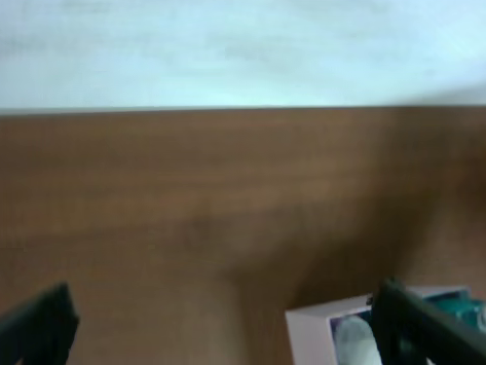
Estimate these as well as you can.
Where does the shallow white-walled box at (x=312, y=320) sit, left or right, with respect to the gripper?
right
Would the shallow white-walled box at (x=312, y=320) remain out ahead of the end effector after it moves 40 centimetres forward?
no
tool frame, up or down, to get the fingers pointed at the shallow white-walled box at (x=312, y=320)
down
